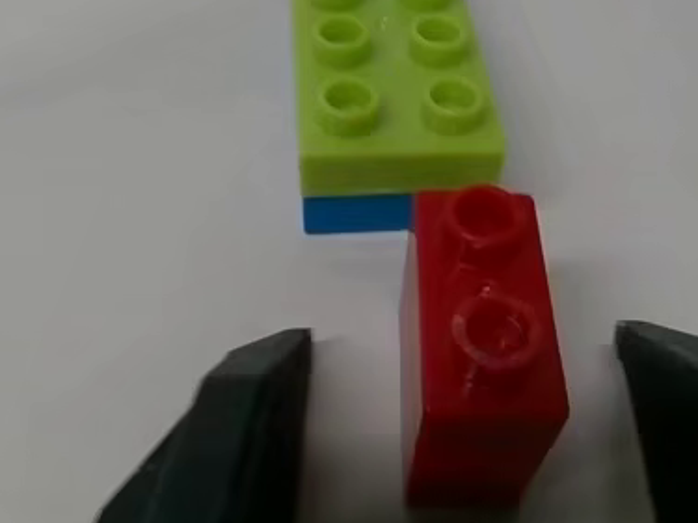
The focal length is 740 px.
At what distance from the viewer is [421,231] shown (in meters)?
0.091

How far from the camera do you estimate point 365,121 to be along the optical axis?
111 mm

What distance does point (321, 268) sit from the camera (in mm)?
119

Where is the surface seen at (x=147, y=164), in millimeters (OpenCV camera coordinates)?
(-35, -17, 132)

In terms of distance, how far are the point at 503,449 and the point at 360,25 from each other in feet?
0.244

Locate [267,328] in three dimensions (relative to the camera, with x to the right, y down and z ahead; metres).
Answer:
(-0.012, 0.010, 0.112)

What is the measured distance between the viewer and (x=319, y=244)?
122mm

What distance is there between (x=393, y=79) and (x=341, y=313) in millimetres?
39

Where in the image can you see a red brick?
(483,339)

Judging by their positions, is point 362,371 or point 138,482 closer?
point 138,482

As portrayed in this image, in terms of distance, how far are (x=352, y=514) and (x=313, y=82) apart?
0.217 ft

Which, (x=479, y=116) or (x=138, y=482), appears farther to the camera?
(x=479, y=116)

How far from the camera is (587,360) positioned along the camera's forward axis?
10.7cm

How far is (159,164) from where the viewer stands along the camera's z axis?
0.133 meters

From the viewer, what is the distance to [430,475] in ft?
0.284

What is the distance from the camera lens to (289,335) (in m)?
0.098

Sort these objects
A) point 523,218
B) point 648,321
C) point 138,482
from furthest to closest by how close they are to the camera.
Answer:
point 648,321, point 523,218, point 138,482
